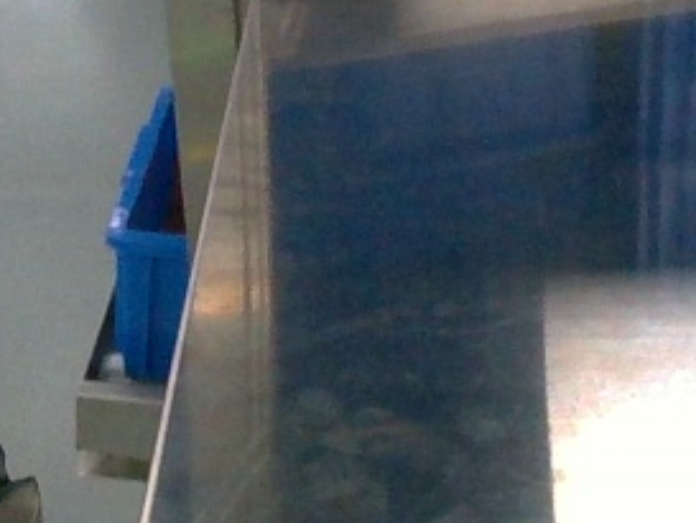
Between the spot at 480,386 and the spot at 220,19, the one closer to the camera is the spot at 480,386.
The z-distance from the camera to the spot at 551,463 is 10.8 in.
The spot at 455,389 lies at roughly 11.9 in from the camera.
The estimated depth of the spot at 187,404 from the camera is 11.7 in.
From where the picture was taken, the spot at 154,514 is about 10.2 in away.
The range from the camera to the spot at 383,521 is 10.1 in.
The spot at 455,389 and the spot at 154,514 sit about 3.7 in from each other.
